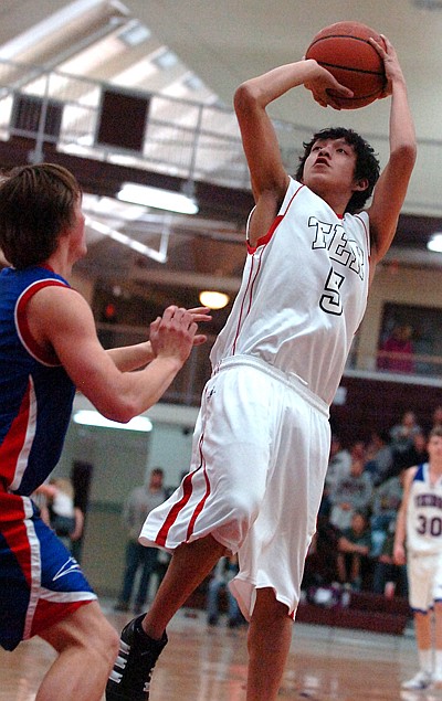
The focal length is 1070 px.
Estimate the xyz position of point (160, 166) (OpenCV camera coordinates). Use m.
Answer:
(-1.09, -3.34, 19.45)

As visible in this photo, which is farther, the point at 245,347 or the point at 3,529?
the point at 245,347

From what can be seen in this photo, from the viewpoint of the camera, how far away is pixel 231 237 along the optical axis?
1753cm

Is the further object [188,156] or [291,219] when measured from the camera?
[188,156]

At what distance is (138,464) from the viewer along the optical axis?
17.0m

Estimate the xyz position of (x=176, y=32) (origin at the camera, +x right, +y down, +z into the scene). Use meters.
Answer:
(-0.76, -5.39, 18.20)

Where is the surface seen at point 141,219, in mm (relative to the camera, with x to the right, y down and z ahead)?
(-1325, -2204, 18016)

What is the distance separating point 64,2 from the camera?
1794cm

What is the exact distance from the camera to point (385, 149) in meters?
17.0

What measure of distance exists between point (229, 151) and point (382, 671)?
1151 cm

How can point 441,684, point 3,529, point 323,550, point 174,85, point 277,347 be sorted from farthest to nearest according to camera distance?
point 174,85
point 323,550
point 441,684
point 277,347
point 3,529

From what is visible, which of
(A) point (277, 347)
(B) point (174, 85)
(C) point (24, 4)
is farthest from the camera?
(B) point (174, 85)

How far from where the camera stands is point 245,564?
3424 mm

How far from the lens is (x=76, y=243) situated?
9.16 ft

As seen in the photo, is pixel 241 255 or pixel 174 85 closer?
pixel 241 255

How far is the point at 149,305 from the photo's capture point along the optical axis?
21078 mm

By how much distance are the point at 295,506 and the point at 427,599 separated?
6115 mm

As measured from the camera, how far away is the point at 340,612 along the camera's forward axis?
14.4 metres

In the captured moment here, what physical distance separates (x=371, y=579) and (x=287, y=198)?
11.9 meters

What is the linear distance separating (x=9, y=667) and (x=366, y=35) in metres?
4.12

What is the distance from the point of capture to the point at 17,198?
268cm

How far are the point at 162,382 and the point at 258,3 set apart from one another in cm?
1483

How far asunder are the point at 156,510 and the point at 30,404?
103 cm
